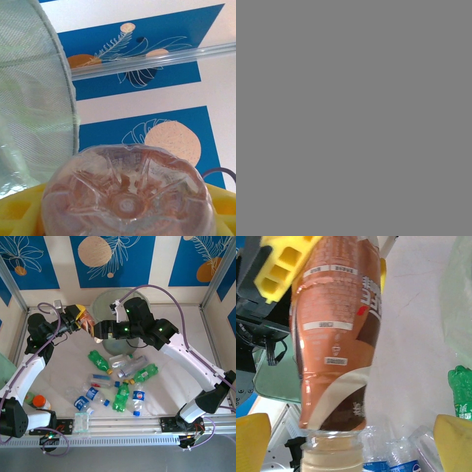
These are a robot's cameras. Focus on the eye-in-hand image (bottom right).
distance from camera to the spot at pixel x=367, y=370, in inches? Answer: Measured from the camera, the spot at pixel x=367, y=370 is 4.2in away.
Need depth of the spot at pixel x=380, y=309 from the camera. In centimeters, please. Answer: The estimated depth of the spot at pixel x=380, y=309 from the camera is 11.1cm.
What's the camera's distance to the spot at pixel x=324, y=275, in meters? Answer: In camera coordinates, the spot at pixel x=324, y=275 has a depth of 0.099m.
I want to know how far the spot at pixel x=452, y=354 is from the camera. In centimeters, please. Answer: The estimated depth of the spot at pixel x=452, y=354 from the camera is 42.3cm.
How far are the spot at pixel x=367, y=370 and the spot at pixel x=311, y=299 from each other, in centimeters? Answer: The spot at pixel x=311, y=299 lies at a distance from the spot at pixel x=367, y=370 of about 4.8cm.
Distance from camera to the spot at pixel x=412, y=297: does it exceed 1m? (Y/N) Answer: N
